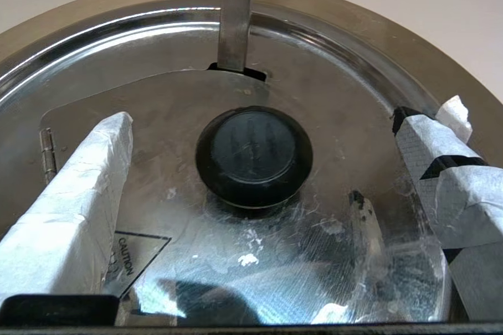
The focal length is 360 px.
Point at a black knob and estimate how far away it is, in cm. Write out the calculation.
Location: (253, 150)
Endpoints: (245, 107), (262, 207)
Apparent size = √((262 − 245)² + (207 − 107)²) = 101 px
True size ≈ 3.8 cm
Distance from the camera = focal length × true size / apparent size = 360 × 3.8 / 101 = 13.5 cm
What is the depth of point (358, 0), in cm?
21.2
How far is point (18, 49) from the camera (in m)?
0.188
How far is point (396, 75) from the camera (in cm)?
16.7
